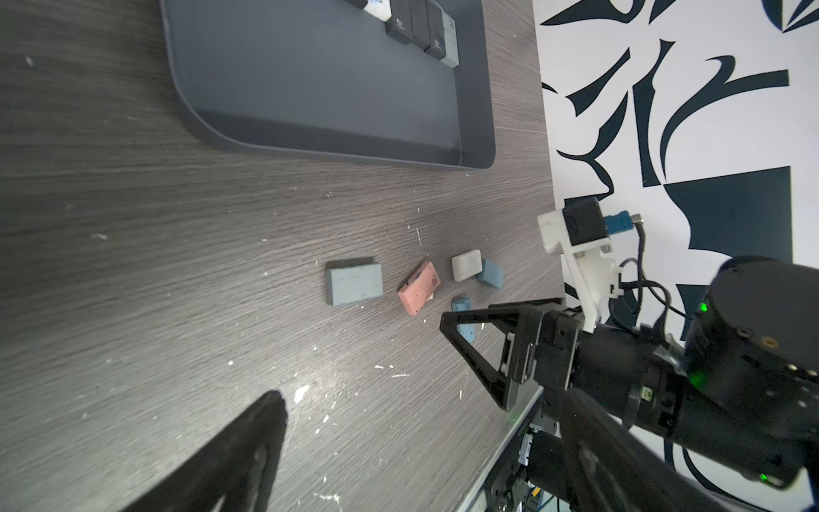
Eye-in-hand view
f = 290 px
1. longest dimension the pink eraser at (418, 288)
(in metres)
Around 0.048 metres long.
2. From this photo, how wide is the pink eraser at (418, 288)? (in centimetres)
Best guess: 3.0 centimetres.
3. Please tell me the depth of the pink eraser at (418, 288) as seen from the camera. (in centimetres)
Its depth is about 26.5 centimetres.
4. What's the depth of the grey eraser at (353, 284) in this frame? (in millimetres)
I'd say 215 millimetres.
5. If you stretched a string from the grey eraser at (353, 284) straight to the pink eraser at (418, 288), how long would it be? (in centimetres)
That's roughly 7.1 centimetres.
